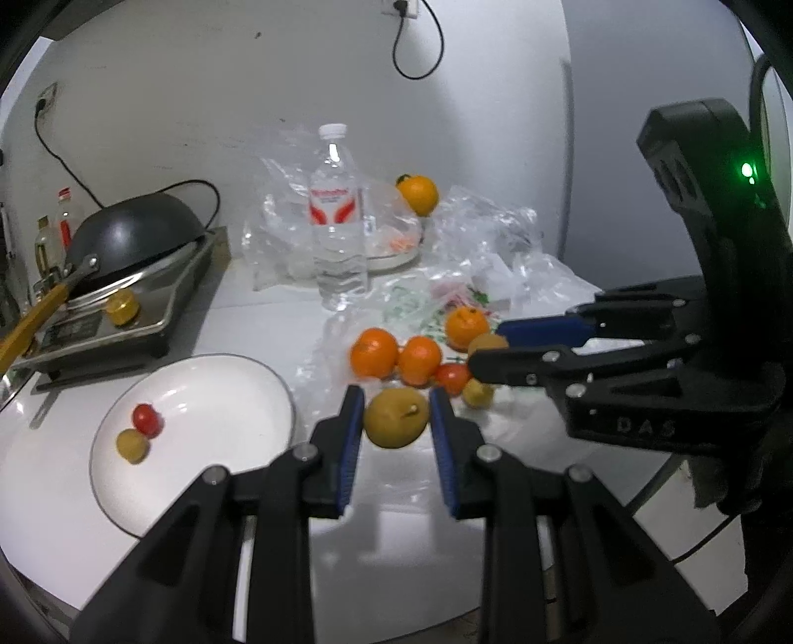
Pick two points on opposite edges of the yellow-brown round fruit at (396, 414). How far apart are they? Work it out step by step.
True span ≈ 2.4 cm
Edges: (396, 387), (396, 449)
Span in pixels = 449 - 387 = 62 px
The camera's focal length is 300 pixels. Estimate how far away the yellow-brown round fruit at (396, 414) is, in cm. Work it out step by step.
Depth = focal length × true span / span in pixels = 300 × 2.4 / 62 = 11.6 cm
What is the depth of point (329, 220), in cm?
32.1
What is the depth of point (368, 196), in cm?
44.5
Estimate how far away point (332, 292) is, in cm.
36.7
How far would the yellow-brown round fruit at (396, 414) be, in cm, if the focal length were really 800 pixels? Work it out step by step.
Depth = focal length × true span / span in pixels = 800 × 2.4 / 62 = 31.0 cm
